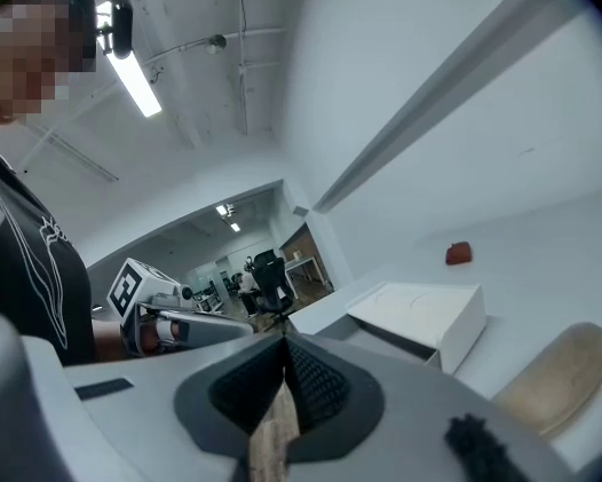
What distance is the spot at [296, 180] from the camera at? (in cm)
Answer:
244.9 cm
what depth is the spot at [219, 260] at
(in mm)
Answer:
4407 mm
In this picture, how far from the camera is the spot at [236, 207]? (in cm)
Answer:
441.7 cm
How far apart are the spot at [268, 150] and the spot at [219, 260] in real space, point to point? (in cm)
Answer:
327.8 cm
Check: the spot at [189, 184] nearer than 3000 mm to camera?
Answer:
yes
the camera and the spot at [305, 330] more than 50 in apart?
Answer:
no
